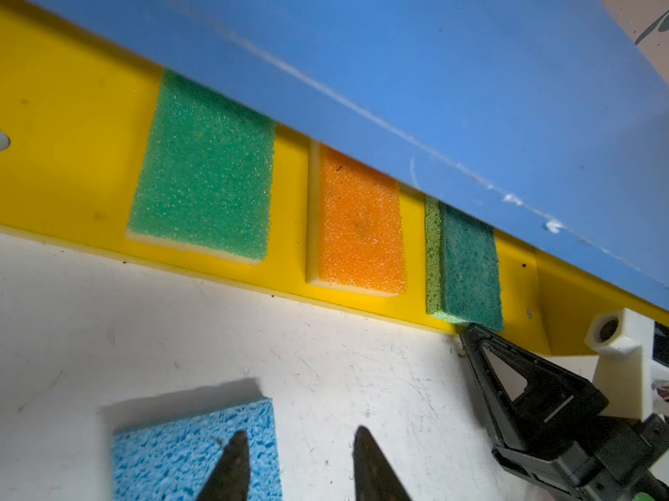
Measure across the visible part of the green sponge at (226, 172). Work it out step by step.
True span ≈ 6.6 cm
Endpoints: (145, 153), (271, 183)
Span in the image = √((271 − 145)² + (183 − 153)²) = 130 px
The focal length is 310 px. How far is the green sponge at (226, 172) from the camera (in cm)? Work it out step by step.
Depth = focal length × true span ÷ span in the image = 310 × 6.6 ÷ 130 = 15.7 cm
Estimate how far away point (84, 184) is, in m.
0.154
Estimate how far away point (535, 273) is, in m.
0.340
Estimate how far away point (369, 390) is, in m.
0.216
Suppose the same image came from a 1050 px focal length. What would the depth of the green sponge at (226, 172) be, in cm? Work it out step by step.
Depth = focal length × true span ÷ span in the image = 1050 × 6.6 ÷ 130 = 53.3 cm
